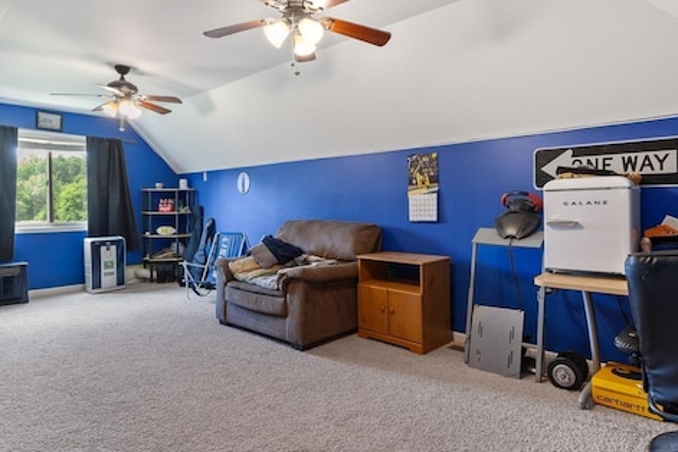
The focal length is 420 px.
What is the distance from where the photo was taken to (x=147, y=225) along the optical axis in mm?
6829

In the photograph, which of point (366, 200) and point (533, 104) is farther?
point (366, 200)

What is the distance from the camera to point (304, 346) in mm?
3529

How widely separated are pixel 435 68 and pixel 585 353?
2406 millimetres

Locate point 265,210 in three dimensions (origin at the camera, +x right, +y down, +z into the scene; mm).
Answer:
(-968, -211, 5693)

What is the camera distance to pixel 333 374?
3039 mm

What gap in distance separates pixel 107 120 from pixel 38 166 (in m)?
1.09

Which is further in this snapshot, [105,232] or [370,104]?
[105,232]

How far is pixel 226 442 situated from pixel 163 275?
4.83 m

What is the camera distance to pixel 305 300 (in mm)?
3520

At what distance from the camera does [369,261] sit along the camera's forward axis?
393 centimetres

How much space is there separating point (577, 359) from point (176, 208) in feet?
19.6

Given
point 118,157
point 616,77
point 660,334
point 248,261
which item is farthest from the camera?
point 118,157

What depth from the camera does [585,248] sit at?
2.56m

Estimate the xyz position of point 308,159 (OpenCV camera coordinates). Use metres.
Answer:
(-0.35, -0.81, 5.06)

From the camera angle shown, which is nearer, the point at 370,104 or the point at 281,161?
the point at 370,104

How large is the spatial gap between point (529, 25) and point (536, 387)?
2.34 meters

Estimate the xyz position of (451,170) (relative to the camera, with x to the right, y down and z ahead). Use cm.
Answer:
(100, -50, 372)

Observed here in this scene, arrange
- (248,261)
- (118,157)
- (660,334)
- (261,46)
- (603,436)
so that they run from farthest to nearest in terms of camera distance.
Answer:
(118,157)
(248,261)
(261,46)
(603,436)
(660,334)

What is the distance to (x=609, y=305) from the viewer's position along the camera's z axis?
2.91m

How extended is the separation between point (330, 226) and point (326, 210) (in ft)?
1.52

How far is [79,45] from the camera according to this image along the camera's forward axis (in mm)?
3594

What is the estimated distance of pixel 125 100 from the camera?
13.5ft
